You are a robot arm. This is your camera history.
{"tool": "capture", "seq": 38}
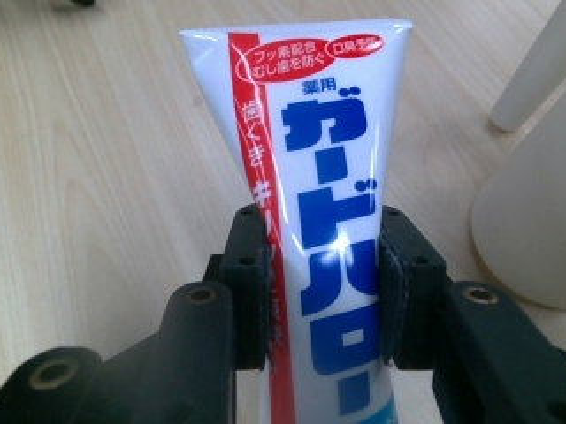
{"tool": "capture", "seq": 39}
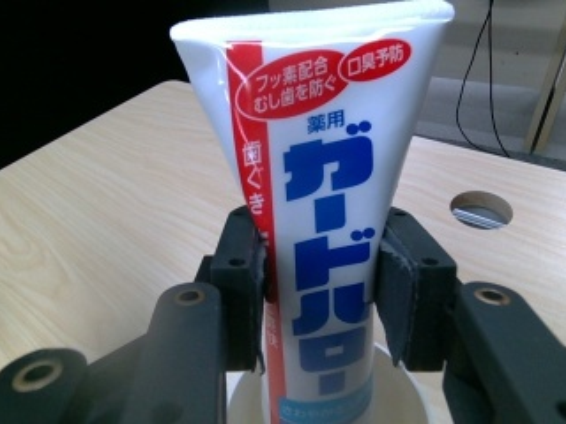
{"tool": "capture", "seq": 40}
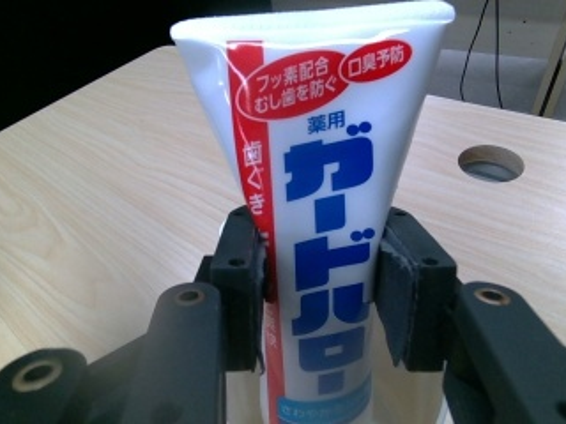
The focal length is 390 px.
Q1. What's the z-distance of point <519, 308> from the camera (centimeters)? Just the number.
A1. 6.7

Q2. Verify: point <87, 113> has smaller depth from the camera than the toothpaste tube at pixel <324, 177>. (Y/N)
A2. N.

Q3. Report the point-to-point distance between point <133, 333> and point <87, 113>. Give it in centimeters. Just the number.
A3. 36.4

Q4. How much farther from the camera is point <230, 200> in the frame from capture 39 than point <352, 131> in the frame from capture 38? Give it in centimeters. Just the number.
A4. 31.6

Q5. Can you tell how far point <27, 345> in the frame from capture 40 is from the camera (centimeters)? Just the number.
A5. 26.4

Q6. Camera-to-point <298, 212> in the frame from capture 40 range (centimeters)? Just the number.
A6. 8.4

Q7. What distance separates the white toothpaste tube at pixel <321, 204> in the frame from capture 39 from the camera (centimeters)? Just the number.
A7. 8.3

